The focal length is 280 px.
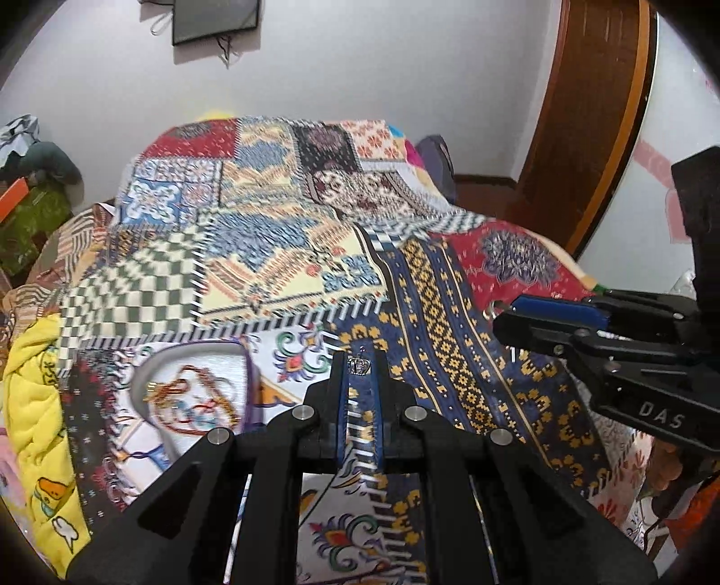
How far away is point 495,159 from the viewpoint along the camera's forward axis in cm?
175.9

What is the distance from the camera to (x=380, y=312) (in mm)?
238

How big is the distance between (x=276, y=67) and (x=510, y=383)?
1.445 m

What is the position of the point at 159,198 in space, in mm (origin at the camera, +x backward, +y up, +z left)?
(-407, 177, 387)

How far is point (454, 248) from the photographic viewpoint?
0.970 ft

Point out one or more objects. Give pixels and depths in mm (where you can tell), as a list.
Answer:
- wooden door (584, 125)
- purple-rimmed jewelry box (198, 396): 155 mm
- small silver crown-shaped ring (360, 366)
- yellow garment (36, 404)

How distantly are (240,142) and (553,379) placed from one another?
72.3cm

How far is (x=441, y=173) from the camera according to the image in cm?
137.6

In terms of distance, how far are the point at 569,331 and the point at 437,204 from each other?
18.46 inches

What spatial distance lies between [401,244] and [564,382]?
0.713 feet

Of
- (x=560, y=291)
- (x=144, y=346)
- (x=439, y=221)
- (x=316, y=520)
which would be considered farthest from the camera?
(x=439, y=221)

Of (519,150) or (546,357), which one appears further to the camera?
(519,150)

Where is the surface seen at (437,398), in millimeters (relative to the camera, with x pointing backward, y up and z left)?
(-201, -86, -61)

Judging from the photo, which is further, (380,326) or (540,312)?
(380,326)

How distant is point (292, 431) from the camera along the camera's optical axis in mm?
70

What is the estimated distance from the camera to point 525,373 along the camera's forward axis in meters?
0.202

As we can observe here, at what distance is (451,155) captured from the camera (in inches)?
64.83

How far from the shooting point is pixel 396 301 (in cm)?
24.9
